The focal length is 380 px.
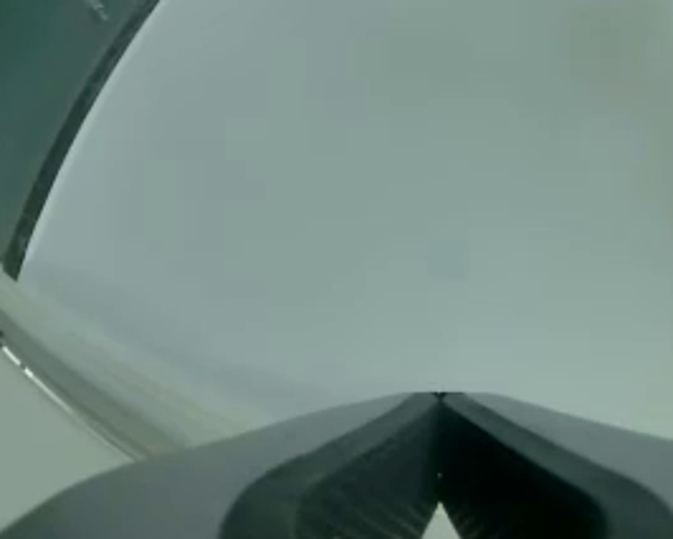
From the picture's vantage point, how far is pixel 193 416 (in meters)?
0.539

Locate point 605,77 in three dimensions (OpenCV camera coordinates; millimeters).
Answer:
(398, -286, 431)

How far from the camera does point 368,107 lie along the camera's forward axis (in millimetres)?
558

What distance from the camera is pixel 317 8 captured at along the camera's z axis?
651mm

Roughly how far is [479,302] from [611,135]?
0.305 metres

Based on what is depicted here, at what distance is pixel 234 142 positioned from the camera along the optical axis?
0.633m

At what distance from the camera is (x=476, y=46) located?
51.6 centimetres

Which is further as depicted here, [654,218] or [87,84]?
[87,84]

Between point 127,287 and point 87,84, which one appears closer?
point 127,287

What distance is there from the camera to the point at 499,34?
19.94 inches

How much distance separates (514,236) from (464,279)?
0.086 meters

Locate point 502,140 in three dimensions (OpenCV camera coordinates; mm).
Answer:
(227, -178, 473)

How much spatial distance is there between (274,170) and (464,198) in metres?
0.296

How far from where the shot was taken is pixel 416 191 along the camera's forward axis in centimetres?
50.2

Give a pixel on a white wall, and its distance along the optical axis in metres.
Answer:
(583, 56), 0.449 metres

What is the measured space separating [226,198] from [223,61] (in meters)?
0.308

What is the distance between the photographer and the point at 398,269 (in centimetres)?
49.0

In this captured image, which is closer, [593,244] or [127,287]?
[593,244]
